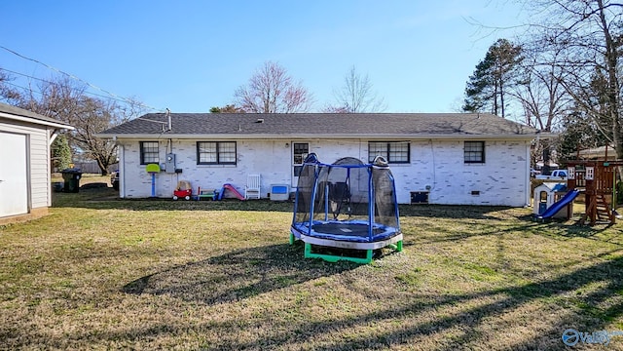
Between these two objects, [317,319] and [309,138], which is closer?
[317,319]

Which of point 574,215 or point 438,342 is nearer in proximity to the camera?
point 438,342

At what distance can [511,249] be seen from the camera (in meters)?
5.51

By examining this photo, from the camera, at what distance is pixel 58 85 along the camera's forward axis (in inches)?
967

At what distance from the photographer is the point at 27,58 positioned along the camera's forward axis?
995 centimetres

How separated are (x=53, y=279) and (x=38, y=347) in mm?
1731

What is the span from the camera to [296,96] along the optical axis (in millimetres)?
30438

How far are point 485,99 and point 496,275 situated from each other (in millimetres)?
28796

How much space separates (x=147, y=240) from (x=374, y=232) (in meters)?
4.07

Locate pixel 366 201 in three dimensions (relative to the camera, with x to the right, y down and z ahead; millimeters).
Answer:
(1050, 493, 6113)

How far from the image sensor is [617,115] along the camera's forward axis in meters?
9.73

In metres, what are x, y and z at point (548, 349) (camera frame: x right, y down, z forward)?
(1.83, 1.34, 2.47)

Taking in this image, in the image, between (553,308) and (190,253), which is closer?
(553,308)

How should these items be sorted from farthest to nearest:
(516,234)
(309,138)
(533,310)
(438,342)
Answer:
(309,138)
(516,234)
(533,310)
(438,342)

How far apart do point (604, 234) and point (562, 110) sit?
8.38 m

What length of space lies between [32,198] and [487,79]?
102 ft

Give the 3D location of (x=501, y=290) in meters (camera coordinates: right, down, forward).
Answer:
(2.18, 1.31, 3.67)

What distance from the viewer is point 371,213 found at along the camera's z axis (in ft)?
15.5

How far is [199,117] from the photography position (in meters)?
14.1

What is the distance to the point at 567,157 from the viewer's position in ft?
71.5

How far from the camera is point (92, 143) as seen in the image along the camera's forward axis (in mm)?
24453

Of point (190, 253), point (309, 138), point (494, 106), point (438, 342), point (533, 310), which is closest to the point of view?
point (438, 342)

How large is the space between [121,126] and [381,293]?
41.8 ft
